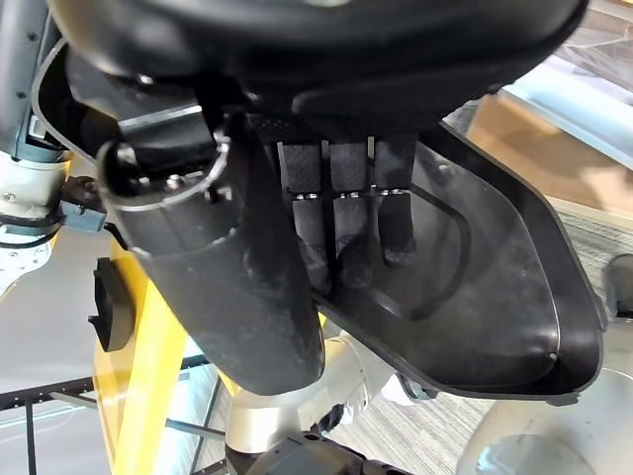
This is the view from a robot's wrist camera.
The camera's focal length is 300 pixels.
Question: How far away from the viewer does the spot at [532, 293] sit (meters)? Just the number.
Answer: 0.159

Question: Which has more distance from the camera: the spot at [19, 228] or the spot at [206, 125]?
Answer: spot at [19, 228]

Question: Could you check which is nearer to the camera, the spot at [48, 230] or the spot at [436, 332]?
Answer: spot at [436, 332]

